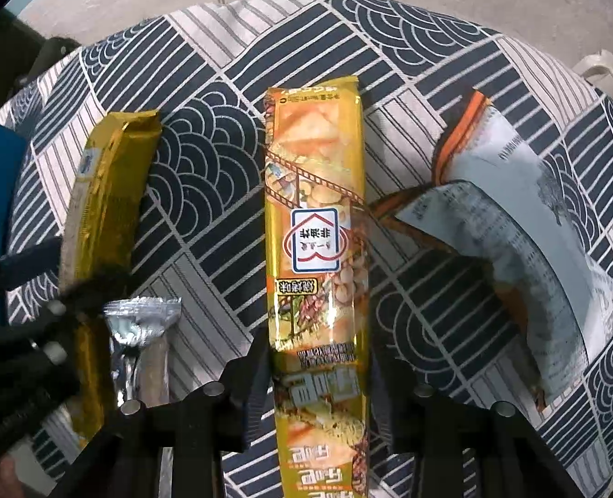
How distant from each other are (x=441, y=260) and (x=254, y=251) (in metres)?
0.092

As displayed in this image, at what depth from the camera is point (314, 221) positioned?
103 millimetres

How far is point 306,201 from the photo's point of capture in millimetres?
104

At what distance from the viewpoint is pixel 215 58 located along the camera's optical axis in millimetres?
132

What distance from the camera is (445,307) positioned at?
127mm

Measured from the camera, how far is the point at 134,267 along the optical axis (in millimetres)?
141

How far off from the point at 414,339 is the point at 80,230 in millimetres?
177

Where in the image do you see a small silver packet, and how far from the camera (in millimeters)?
[141, 331], 112 millimeters

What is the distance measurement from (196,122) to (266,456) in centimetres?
19.2

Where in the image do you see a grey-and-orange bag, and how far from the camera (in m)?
[512,244], 0.075 m

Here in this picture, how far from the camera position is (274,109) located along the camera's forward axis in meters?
0.108

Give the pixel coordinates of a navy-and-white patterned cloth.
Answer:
(420, 39)

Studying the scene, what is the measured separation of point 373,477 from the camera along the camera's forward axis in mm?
119

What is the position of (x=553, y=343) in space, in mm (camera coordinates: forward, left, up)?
(75, -97, -35)

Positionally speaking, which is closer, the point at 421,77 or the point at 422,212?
the point at 422,212

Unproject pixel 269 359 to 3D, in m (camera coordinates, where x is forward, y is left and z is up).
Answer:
(0.102, 0.015, -0.042)

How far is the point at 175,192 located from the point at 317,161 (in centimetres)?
8.4

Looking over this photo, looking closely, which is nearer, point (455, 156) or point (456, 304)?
point (455, 156)

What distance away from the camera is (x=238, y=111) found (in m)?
0.137

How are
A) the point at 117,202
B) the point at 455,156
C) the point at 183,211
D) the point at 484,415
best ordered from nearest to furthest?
the point at 484,415 < the point at 455,156 < the point at 117,202 < the point at 183,211
